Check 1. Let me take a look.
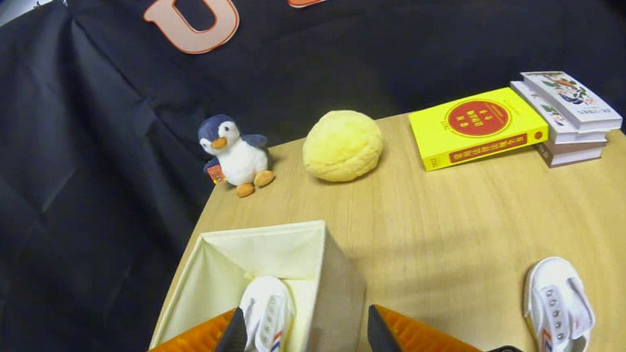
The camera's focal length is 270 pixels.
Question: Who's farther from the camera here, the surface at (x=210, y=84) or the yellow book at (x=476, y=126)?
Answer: The surface at (x=210, y=84)

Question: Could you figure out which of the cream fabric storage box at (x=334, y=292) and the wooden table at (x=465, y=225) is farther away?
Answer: The wooden table

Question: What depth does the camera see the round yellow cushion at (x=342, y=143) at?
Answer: Approximately 45.8 cm

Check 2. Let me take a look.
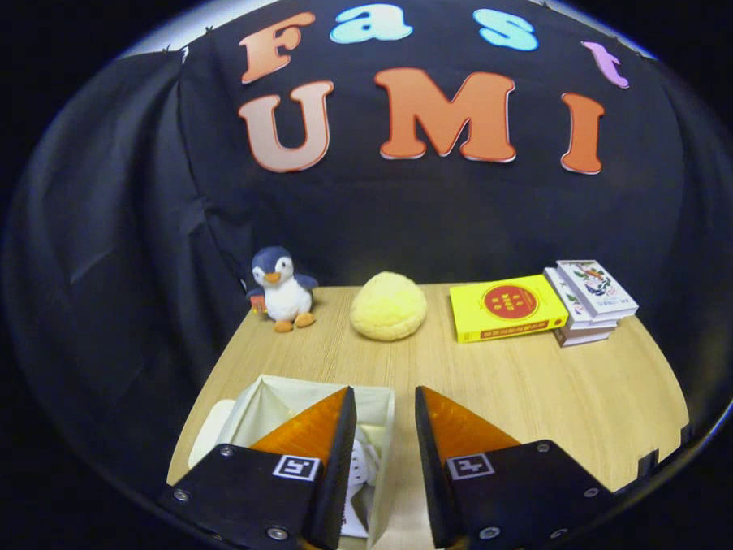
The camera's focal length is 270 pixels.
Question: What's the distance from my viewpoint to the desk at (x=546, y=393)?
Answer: Approximately 35.5 cm

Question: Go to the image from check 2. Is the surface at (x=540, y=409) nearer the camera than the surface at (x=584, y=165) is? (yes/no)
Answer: Yes

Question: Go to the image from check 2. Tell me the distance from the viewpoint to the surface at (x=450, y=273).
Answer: Approximately 77.0 cm

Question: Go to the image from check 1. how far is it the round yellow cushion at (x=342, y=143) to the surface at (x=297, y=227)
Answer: Approximately 24.5 cm

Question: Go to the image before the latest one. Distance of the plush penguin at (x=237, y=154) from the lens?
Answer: Approximately 57.4 cm

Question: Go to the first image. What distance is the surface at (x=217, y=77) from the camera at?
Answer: Approximately 72.1 cm

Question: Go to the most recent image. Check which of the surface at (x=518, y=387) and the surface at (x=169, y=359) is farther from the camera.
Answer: The surface at (x=169, y=359)

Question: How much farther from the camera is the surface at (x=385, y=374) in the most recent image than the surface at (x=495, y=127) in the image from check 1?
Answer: 8.4 cm

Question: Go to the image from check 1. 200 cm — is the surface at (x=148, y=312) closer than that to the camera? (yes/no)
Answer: Yes

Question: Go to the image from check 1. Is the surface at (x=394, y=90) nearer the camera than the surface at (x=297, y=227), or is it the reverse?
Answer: The surface at (x=297, y=227)

